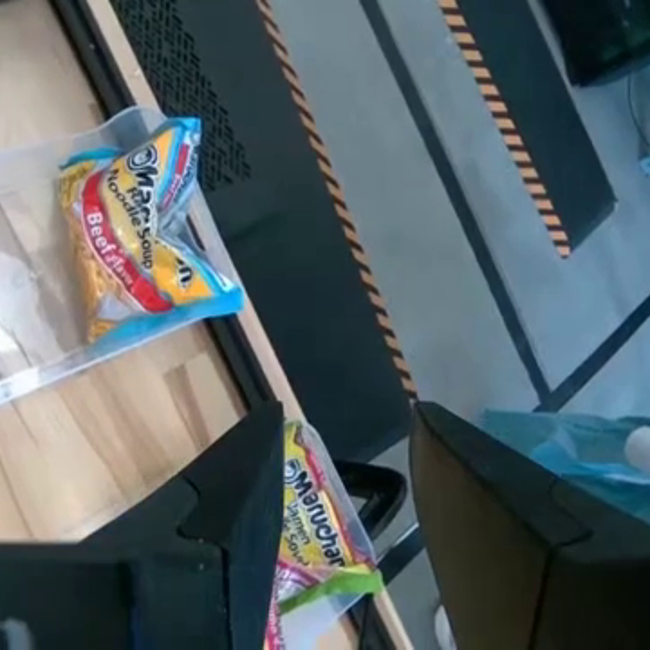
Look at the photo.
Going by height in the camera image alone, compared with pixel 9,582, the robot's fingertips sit higher.
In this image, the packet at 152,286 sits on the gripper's left.
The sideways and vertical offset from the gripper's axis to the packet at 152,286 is 3.9 inches left and 1.9 inches down.
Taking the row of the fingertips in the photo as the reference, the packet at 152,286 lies above it.
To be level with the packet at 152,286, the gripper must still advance 10.0 inches.
